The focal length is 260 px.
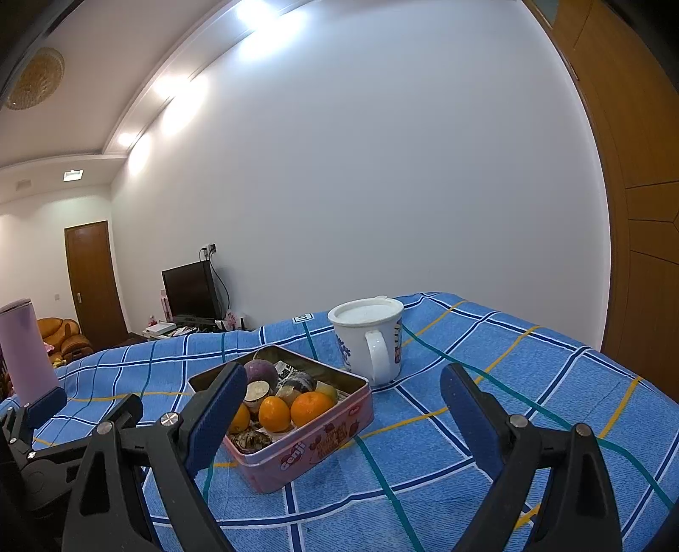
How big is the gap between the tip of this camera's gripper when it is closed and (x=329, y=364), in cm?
28.3

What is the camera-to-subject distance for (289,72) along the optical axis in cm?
118.9

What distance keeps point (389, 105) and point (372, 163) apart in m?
0.33

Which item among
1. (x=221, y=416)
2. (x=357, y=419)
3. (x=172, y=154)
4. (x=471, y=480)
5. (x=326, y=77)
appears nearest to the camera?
(x=221, y=416)

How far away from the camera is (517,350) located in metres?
0.24

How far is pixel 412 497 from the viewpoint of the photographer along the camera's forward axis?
0.471 ft

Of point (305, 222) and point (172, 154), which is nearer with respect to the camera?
point (305, 222)

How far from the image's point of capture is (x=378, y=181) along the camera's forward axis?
1.16 metres

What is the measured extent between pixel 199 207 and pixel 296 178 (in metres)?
0.99

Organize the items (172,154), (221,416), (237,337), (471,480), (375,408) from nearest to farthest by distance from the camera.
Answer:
(221,416) → (471,480) → (375,408) → (237,337) → (172,154)

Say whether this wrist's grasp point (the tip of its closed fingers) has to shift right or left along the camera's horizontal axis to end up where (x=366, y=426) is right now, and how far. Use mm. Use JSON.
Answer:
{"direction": "right", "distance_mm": 24}

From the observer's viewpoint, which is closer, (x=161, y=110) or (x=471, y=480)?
(x=471, y=480)

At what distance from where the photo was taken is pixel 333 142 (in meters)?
1.21

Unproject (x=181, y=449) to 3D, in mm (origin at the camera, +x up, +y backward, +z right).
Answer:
(-50, -60, -51)

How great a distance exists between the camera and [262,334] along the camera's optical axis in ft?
1.43

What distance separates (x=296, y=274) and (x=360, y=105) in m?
1.02

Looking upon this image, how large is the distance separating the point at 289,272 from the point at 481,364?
1.36 m

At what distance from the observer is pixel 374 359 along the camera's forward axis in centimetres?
27.9

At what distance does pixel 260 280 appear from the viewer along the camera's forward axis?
1.64 meters

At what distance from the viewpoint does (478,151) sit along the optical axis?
0.90m

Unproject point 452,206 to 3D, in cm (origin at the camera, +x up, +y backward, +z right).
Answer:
(37.9, -103.0, 48.3)

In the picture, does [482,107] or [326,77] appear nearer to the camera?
[482,107]

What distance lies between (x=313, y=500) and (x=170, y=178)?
269.9 centimetres

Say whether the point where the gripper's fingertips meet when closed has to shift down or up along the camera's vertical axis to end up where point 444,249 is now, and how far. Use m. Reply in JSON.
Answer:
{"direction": "up", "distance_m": 0.229}

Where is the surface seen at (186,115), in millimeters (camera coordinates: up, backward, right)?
(1640, -1672, -1446)

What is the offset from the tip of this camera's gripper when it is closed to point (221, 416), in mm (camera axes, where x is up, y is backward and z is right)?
(-11, 44, -48)

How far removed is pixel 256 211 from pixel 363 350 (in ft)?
4.82
